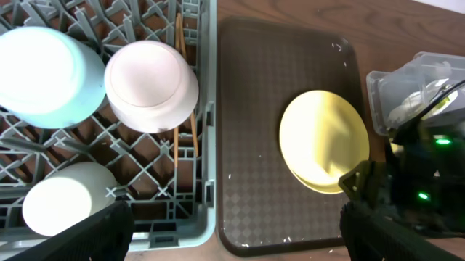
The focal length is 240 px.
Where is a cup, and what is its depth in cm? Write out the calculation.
Position in the image: (52, 69)
Endpoints: (52, 29), (52, 127)
Size in pixels = 127 - 29 = 98 px
Real size ≈ 11.2 cm
Distance = focal length × real size / size in pixels = 240 × 11.2 / 98 = 27.4 cm
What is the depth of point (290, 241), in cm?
38.4
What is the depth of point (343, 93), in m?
0.472
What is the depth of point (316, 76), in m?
0.462
